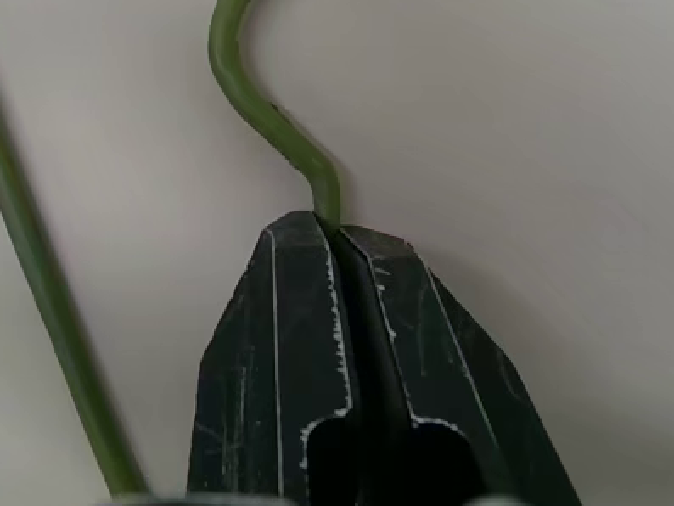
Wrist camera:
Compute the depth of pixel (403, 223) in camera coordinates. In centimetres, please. 11 centimetres.
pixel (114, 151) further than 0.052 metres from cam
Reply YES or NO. YES.
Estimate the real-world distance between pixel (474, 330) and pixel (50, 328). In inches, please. 3 inches.
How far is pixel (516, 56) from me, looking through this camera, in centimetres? 11 centimetres.
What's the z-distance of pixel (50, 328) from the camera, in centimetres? 10 centimetres.
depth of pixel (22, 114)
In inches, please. 4 inches.
